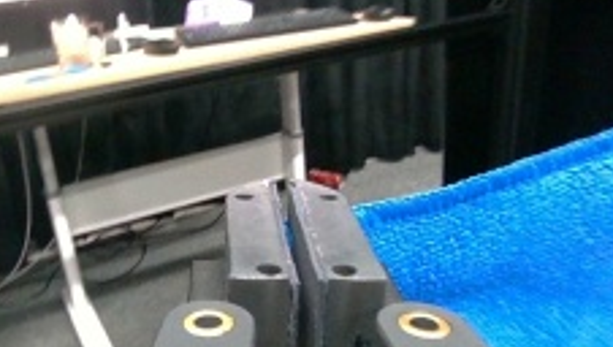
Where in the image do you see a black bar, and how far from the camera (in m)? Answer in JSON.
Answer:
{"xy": [58, 109], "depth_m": 0.918}

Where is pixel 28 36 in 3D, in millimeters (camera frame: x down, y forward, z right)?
(-373, 1522, -753)

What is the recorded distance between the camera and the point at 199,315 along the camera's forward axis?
72 millimetres

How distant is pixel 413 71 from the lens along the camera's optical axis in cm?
265.9

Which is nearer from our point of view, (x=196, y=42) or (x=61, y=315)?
(x=196, y=42)

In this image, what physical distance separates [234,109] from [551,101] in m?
1.04

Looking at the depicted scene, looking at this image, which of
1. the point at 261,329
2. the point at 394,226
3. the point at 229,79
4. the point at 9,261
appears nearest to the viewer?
the point at 261,329

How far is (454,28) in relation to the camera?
4.540 ft

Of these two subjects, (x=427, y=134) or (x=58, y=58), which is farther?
(x=427, y=134)

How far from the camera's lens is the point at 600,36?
1466mm

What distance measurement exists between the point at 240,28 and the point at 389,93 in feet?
4.24

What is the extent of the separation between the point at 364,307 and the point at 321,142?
2381 millimetres

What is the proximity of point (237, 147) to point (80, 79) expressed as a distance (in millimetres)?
763

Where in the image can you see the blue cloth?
(600, 280)

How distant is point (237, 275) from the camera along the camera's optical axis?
8.0 cm

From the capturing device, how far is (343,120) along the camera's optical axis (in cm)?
250.0

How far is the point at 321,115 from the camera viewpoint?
2.42m

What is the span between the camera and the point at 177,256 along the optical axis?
1.92 meters

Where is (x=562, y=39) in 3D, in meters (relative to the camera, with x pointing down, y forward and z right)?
(-0.320, 1.523, 0.605)
